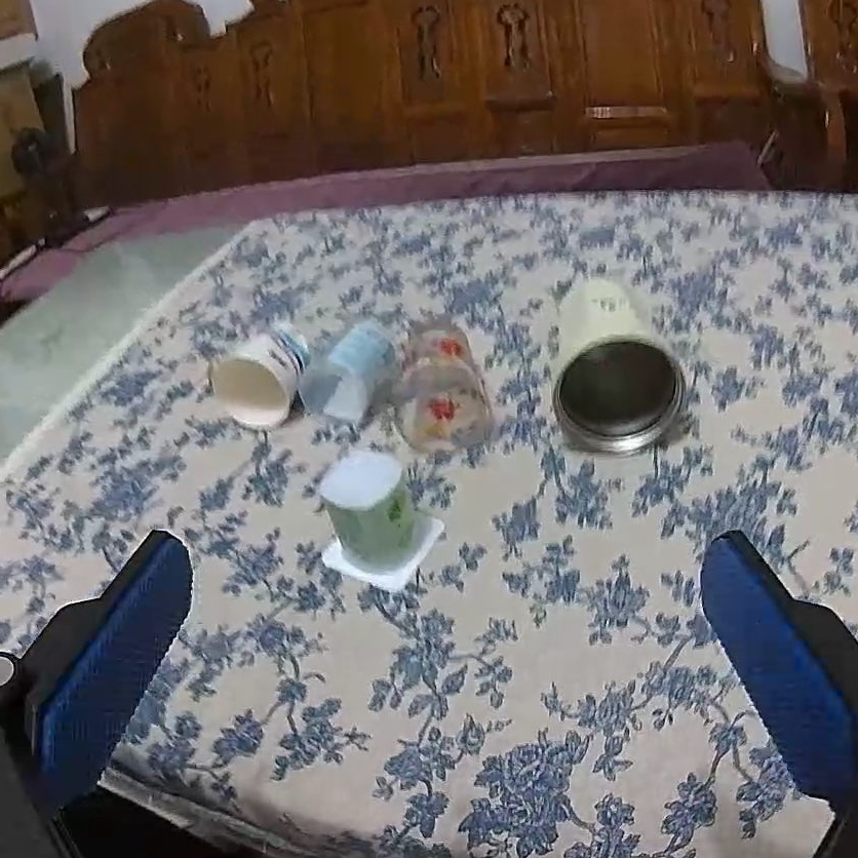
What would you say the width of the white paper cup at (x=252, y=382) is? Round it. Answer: It measures about 9 cm.
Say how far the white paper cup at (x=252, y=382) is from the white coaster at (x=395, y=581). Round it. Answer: My estimate is 22 cm.
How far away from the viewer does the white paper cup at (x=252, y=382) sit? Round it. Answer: Somewhere near 51 cm.
